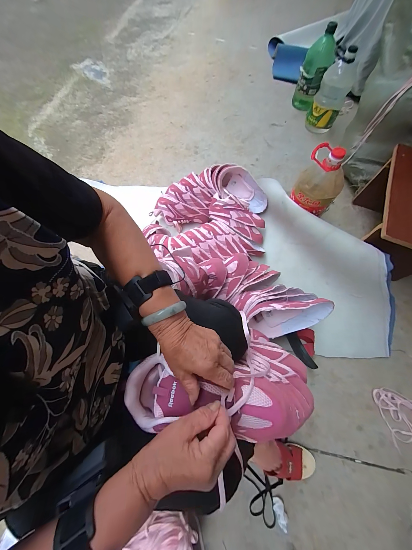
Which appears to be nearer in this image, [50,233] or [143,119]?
[50,233]

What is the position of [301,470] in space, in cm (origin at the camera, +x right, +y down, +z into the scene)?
(28.4, 58.0, 58.9)

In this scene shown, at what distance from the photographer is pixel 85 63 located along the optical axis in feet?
4.654

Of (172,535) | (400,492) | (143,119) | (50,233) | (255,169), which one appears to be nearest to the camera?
(50,233)

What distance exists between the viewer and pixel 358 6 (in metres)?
1.283

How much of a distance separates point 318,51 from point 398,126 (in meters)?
0.686

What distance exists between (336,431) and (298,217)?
0.765m

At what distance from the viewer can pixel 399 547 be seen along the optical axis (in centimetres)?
53.8

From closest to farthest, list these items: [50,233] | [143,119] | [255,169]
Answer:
[50,233] → [255,169] → [143,119]

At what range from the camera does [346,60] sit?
3.073 feet

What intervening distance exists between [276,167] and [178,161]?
1.803ft

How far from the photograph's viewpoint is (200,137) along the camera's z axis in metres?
1.182

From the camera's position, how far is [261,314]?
0.695m

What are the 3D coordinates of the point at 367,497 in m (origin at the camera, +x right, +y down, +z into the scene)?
(0.476, 0.655, 0.583)

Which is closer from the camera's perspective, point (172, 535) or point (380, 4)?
point (172, 535)

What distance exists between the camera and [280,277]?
0.923 meters

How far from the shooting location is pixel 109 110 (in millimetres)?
1276

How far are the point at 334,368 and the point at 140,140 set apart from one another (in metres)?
1.481

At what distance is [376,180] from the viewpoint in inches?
33.31

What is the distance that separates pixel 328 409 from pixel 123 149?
5.119 feet

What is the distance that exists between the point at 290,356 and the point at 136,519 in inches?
14.80

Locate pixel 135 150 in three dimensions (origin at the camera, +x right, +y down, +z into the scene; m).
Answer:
(-0.405, -0.712, 1.135)

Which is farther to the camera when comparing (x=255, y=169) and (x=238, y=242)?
(x=255, y=169)
